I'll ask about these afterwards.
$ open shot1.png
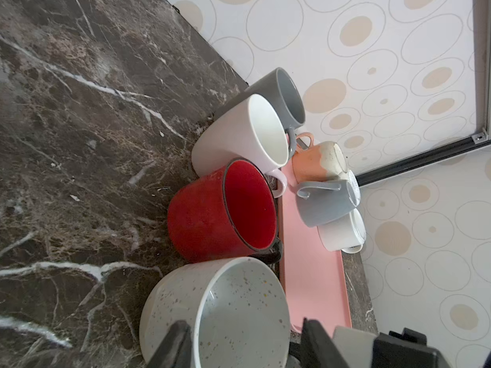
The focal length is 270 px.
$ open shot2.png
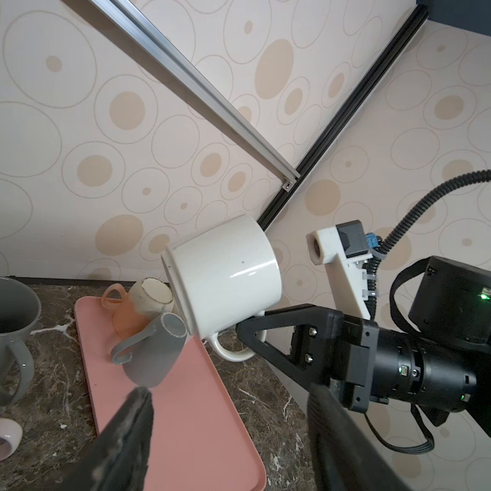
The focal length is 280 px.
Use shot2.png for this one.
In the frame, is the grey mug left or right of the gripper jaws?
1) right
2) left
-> 2
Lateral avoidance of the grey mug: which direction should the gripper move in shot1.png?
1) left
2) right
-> 1
